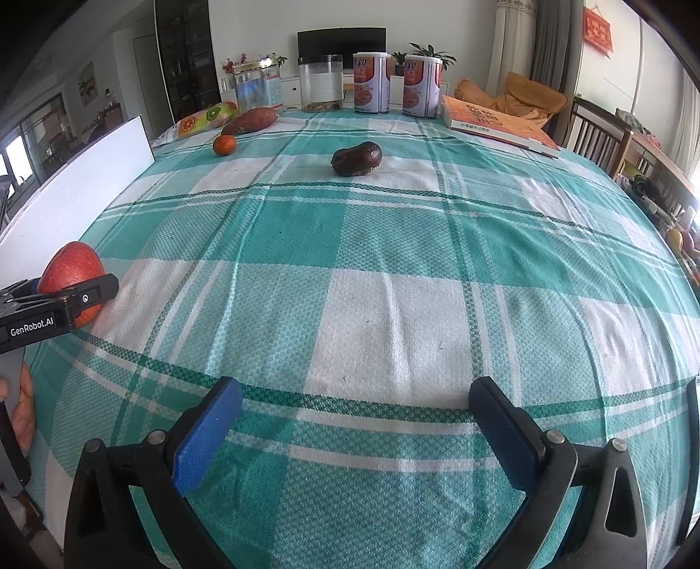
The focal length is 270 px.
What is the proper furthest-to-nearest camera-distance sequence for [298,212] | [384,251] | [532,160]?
[532,160]
[298,212]
[384,251]

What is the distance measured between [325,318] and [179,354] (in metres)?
0.08

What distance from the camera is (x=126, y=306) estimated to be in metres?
0.14

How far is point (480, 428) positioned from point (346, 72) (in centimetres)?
54.8

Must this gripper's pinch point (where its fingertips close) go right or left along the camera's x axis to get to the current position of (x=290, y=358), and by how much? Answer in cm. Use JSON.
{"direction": "left", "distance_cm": 3.0}

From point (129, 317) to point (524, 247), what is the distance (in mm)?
283

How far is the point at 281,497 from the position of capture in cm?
8.2

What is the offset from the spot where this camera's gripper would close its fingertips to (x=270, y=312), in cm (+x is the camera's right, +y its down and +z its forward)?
(-4.5, -3.1, 0.6)

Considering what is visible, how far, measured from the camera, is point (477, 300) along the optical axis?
140mm

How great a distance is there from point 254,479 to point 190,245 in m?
0.17

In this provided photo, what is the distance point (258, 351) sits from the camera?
12.2 cm

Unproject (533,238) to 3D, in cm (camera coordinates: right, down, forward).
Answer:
(14.3, -5.0, 17.5)

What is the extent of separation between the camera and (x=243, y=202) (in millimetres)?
200

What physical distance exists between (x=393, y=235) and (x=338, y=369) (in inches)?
3.93

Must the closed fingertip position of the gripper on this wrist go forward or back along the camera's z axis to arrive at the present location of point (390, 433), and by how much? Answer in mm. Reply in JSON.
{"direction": "back", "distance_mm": 30}

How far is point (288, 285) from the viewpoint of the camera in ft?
0.48

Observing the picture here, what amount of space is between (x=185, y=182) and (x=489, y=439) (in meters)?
0.36

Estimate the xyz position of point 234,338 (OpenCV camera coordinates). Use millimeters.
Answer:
(-60, 19, 126)

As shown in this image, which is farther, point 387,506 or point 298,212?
point 298,212

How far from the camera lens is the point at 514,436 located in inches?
2.58

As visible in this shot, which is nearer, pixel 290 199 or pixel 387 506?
pixel 387 506

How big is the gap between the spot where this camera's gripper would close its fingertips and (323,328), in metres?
0.03

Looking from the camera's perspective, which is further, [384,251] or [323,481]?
[384,251]

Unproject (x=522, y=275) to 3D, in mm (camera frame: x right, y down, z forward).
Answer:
(111, -17, 152)

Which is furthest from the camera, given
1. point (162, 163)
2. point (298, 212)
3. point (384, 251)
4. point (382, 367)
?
point (162, 163)

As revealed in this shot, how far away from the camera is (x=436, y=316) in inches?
5.28

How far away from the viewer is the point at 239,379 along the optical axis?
113 mm
